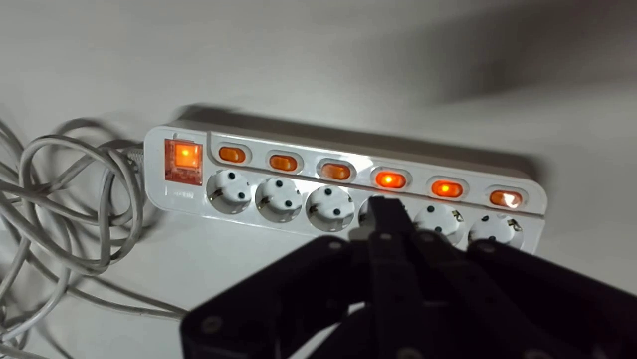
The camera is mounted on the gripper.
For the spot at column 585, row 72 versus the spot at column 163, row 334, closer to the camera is the spot at column 585, row 72.
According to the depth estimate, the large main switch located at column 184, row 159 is 29.6 cm from the camera.
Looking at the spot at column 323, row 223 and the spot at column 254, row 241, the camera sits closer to the spot at column 323, row 223.
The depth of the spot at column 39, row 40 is 32.4 cm.
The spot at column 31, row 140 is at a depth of 35.8 cm.
